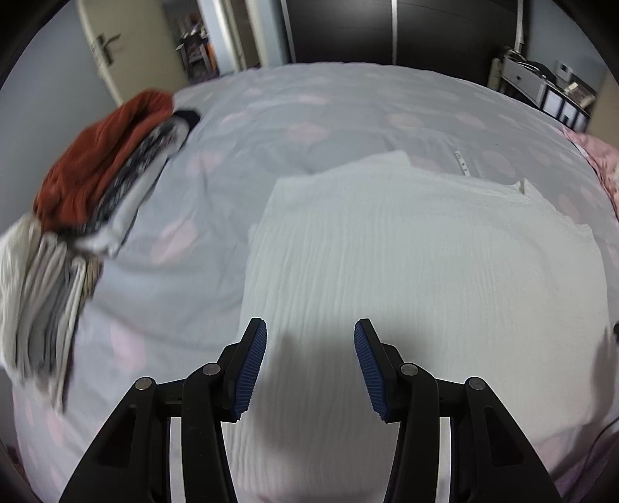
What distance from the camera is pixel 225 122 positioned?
388 mm

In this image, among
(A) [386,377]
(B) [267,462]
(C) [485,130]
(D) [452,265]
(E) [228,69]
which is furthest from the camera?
(E) [228,69]

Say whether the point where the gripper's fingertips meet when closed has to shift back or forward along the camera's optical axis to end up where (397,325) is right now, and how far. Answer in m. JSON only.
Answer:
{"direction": "forward", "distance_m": 0.032}

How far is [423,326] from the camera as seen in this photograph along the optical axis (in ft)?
0.52

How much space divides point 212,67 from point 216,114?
9.495ft

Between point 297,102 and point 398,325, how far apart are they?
1.449ft

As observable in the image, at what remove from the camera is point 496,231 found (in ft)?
0.63

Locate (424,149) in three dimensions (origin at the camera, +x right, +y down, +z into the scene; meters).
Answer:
(0.167, -0.165, 0.289)

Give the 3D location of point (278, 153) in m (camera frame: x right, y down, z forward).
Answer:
(-0.043, -0.155, 0.308)

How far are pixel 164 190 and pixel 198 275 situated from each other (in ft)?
0.61

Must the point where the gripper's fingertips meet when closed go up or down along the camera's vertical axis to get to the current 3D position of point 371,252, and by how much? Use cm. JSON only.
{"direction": "up", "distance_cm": 4.5}

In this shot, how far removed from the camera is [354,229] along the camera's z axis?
0.21 metres

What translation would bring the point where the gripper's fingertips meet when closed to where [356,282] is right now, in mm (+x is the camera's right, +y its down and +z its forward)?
(37, -20, 52)

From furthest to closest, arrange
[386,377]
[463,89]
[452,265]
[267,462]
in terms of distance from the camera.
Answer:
[463,89] → [452,265] → [267,462] → [386,377]

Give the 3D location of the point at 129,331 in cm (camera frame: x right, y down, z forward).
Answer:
(-19.9, 7.5, 20.3)

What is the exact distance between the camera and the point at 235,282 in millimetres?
218

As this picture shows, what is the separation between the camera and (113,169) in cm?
25.1

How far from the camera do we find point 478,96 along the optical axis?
1.367ft

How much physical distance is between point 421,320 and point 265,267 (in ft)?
0.43

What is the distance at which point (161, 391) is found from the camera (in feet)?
0.22

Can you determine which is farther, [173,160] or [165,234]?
[173,160]

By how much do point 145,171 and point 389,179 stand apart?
14.18 inches

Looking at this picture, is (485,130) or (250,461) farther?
(485,130)

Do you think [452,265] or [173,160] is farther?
[173,160]

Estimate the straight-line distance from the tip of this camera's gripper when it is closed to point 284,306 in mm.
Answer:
52

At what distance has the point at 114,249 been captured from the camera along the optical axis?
10.36 inches

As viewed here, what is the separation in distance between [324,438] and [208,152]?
0.41 meters
